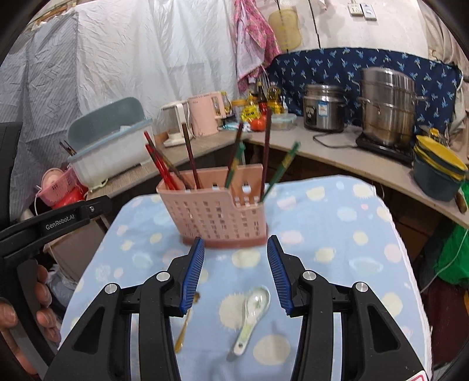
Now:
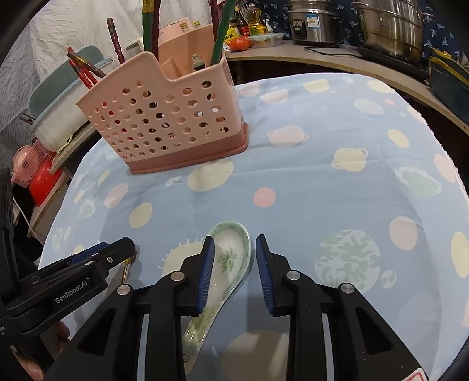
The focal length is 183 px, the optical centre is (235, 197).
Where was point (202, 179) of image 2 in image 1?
[241, 260]
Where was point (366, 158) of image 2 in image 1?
[334, 254]
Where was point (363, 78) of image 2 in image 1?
[351, 182]
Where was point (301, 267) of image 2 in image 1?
hidden
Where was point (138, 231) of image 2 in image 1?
[199, 286]
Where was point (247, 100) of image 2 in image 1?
[268, 204]
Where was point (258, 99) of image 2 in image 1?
[275, 204]
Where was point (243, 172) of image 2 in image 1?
[265, 259]
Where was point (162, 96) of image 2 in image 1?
[228, 213]
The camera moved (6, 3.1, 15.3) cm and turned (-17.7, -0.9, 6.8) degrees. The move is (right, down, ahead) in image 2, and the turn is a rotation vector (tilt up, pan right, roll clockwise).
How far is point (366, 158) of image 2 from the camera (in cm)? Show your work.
Match in image 1: (334, 254)
Lens distortion: too large to triangulate
Estimated depth ≈ 14.6 cm
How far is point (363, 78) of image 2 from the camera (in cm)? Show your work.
Match in image 1: (351, 182)
Lens distortion: too large to triangulate
Estimated depth ≈ 23.8 cm
